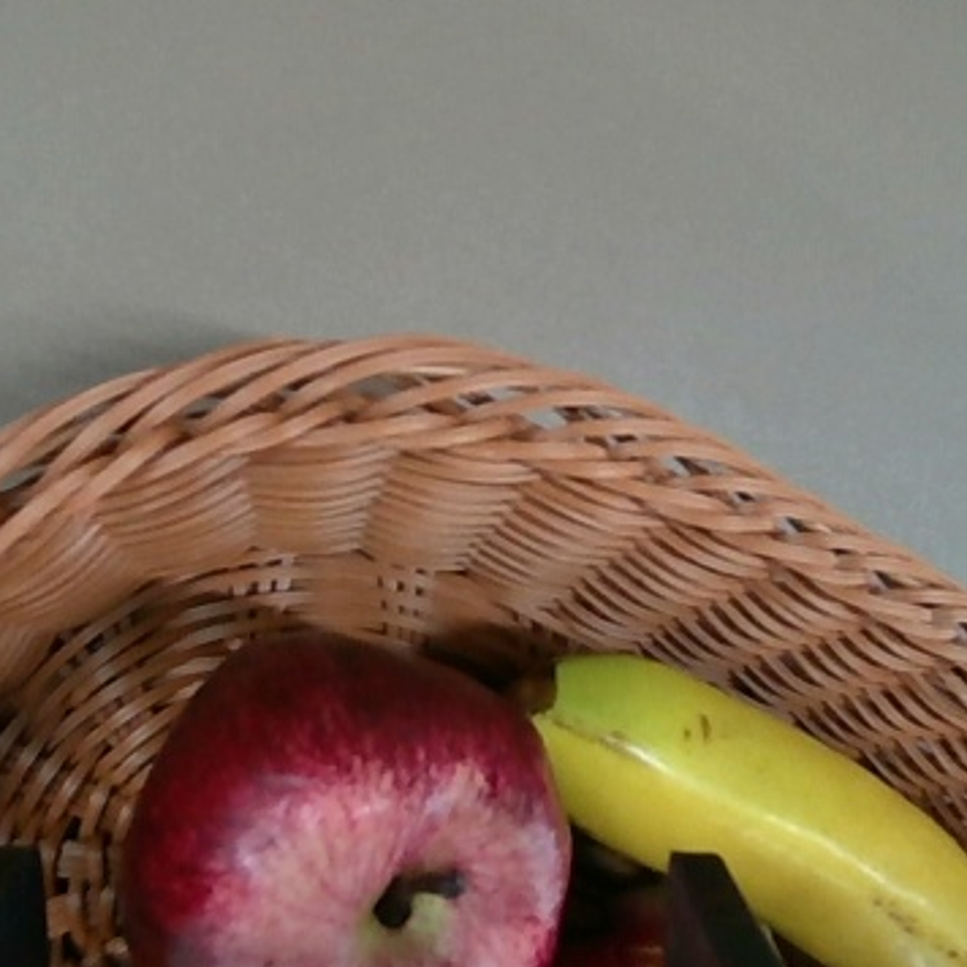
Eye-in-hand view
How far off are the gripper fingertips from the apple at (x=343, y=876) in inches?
Around 0.6 inches.
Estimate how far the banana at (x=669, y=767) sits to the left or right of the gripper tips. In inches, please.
Right: 2.2 inches.
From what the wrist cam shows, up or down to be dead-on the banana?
Up.
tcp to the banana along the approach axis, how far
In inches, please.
Around 1.2 inches.
